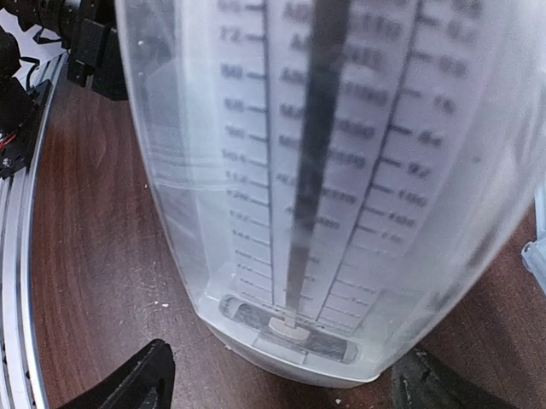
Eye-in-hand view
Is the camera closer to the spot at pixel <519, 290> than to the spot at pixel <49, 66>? yes
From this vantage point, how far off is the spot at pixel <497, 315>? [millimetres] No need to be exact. 152 mm
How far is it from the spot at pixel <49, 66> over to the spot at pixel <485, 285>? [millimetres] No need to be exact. 704 mm
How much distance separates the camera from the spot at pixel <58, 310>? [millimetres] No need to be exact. 168 mm
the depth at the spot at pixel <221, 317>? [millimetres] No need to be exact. 104 mm
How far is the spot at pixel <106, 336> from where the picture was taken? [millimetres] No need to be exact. 160 mm
